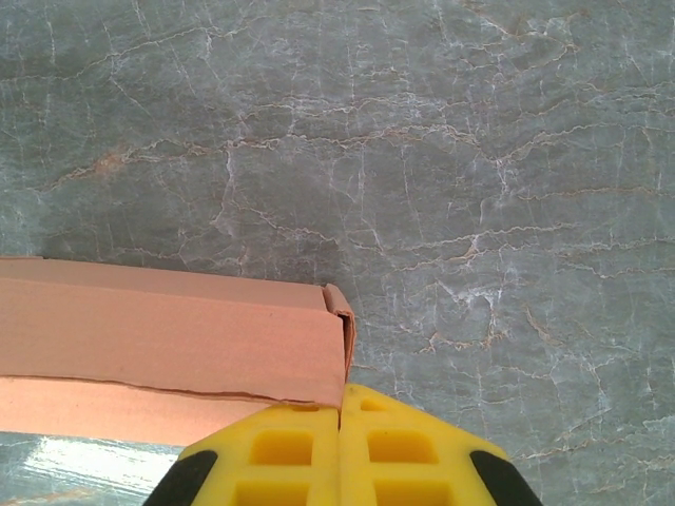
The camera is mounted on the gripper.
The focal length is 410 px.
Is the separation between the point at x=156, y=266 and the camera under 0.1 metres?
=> no
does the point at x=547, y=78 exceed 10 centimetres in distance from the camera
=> yes
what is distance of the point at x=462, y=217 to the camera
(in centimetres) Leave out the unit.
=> 22.4
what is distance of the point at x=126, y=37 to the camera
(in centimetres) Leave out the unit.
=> 21.5
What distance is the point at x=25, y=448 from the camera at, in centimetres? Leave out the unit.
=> 20.6
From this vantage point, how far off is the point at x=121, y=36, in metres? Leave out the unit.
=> 0.215
